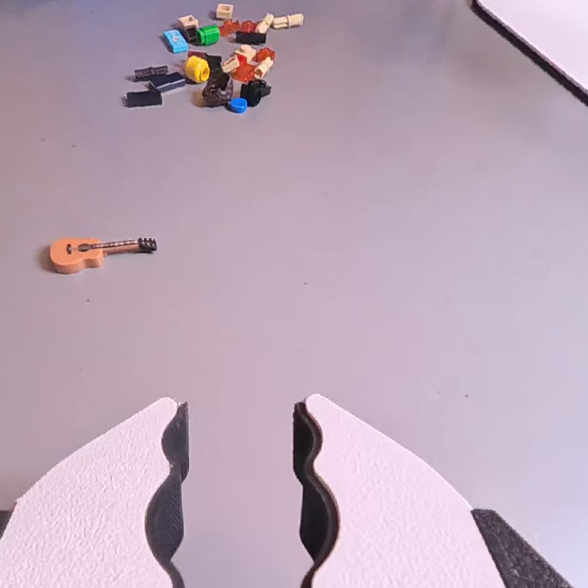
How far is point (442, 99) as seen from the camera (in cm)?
33.9

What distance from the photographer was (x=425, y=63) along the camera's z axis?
14.26 inches

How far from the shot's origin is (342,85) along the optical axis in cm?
34.2

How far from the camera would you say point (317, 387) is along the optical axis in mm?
208

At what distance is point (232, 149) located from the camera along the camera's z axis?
0.296 m

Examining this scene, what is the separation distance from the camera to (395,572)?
78mm

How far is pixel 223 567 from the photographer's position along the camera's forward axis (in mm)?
158
